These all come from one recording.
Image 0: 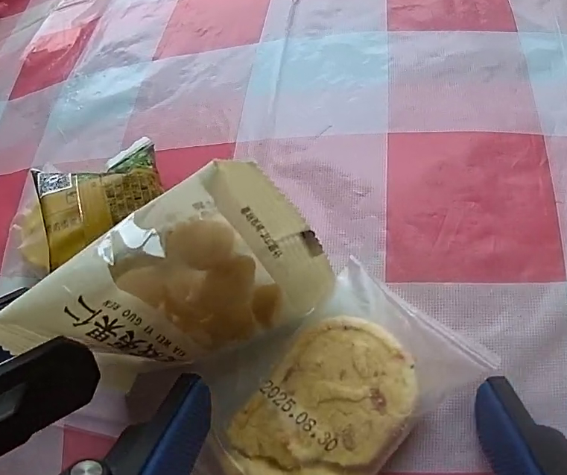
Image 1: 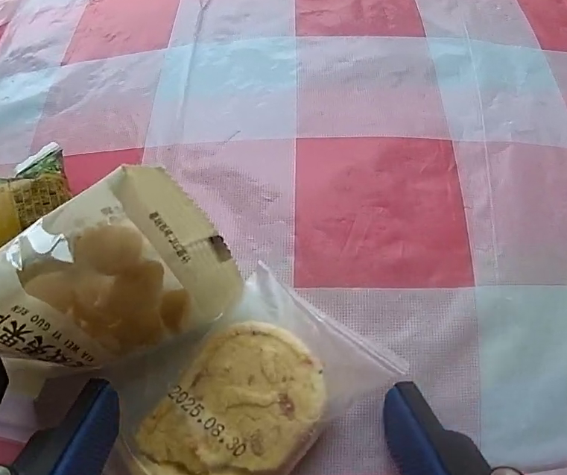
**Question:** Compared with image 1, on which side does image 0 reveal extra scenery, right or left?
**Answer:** left

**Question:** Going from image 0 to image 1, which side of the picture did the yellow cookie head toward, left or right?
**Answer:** left

